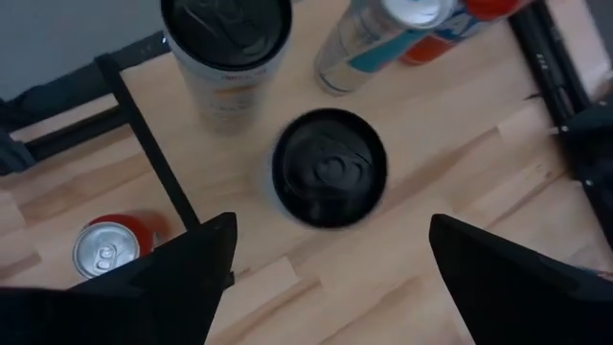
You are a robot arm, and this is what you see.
**Using column numbers that increase to the right, is the column of the black-topped can at [327, 167] the bigger number compared with the silver can at [105, 248]?**
yes

**If a cover slid in from the right edge of the image, would the silver can at [105, 248] be hidden before or after the black-topped can at [327, 167]?**
after

**Calling sorted(objects, key=lambda o: o.y) on pixel coordinates with y pointing down, which is first, the silver can at [105, 248] or the black-topped can at [327, 167]?**
the black-topped can

**Subtracting the camera distance of the silver can at [105, 248] from that of the black-topped can at [327, 167], is the result negative or positive?**
negative

